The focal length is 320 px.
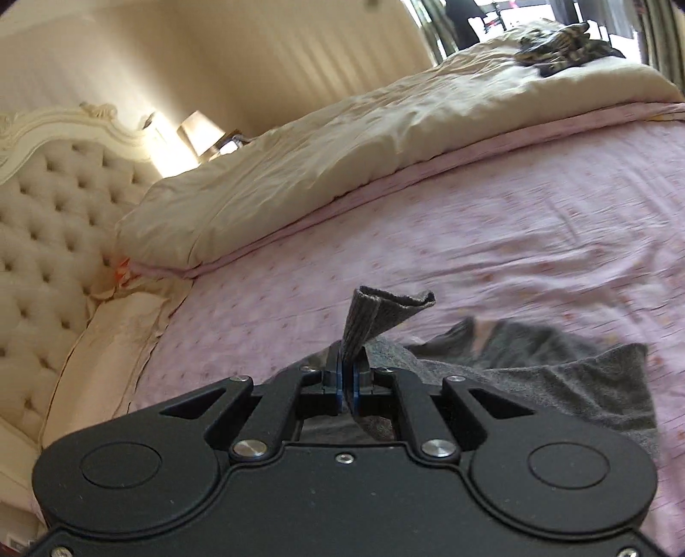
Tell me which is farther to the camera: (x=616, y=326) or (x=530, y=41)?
(x=530, y=41)

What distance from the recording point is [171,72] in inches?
60.15

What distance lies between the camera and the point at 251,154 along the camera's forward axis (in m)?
1.095

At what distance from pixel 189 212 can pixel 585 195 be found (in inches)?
39.99

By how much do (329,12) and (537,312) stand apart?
6.899ft

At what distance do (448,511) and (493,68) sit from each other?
100.2 cm

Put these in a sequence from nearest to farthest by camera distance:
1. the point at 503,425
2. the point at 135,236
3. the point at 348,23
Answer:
the point at 503,425
the point at 135,236
the point at 348,23

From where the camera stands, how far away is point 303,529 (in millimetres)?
38

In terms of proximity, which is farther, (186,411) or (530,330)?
(530,330)

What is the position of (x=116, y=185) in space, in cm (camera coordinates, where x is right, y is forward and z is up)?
(-100.3, 107.4, 42.0)

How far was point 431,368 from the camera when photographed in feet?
1.083

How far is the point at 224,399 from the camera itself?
77 millimetres

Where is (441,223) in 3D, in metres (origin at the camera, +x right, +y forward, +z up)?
(0.154, 0.502, 0.096)

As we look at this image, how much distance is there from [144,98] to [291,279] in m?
1.646

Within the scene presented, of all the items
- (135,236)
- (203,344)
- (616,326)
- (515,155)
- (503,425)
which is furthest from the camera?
(135,236)

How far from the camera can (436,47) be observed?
156.2 cm

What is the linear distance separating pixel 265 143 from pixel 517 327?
1117mm

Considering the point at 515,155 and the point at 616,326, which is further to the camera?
the point at 515,155

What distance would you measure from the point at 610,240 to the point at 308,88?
220.6cm

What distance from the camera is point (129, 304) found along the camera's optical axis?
77.7cm

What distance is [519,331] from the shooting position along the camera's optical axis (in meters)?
0.308

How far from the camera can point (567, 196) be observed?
1.304ft

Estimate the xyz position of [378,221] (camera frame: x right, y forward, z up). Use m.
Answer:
(0.059, 0.597, 0.115)
